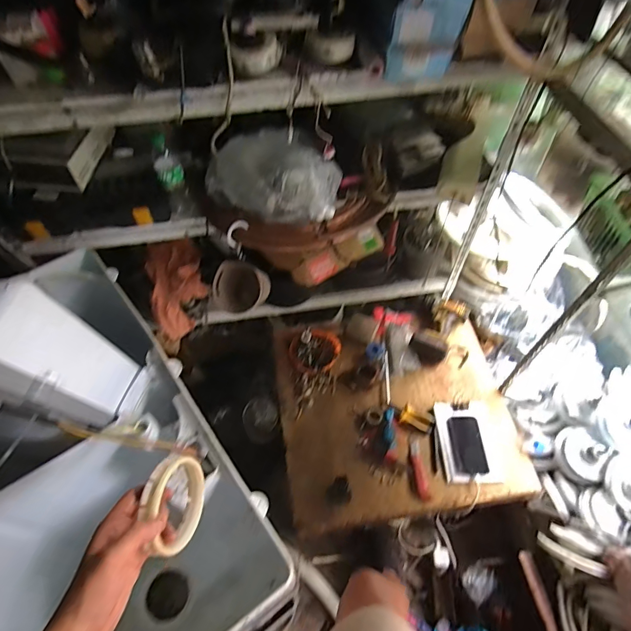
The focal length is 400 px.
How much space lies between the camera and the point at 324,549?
1227mm

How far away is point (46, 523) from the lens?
0.654 m

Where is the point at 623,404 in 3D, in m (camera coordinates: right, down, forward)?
(0.838, 0.243, 1.093)

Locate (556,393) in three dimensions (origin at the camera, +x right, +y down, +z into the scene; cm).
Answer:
(73.9, 24.0, 122.8)

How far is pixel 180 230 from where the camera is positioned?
985 mm

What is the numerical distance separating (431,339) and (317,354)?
0.356m

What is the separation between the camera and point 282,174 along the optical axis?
2.596 ft

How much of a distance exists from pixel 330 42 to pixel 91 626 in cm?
87.5

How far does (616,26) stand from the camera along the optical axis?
0.686 metres

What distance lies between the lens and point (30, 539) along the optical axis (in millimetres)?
639

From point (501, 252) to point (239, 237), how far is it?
0.890 meters

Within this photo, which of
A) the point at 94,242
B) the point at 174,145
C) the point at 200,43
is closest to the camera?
the point at 200,43

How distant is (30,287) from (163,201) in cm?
52.9

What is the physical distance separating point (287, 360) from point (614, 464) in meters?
0.920

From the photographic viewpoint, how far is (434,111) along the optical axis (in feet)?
3.597

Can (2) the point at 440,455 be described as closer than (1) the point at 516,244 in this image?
Yes

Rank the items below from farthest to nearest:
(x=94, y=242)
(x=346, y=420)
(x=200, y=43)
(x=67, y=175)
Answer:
(x=346, y=420) > (x=94, y=242) > (x=67, y=175) > (x=200, y=43)

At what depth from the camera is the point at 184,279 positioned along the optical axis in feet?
3.762

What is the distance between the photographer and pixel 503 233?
4.317 ft

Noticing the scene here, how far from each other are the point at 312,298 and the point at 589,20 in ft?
2.992

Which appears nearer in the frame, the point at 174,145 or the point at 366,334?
the point at 174,145

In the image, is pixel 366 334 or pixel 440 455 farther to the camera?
pixel 366 334

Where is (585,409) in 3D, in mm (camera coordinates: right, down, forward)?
(784, 274, 1166)
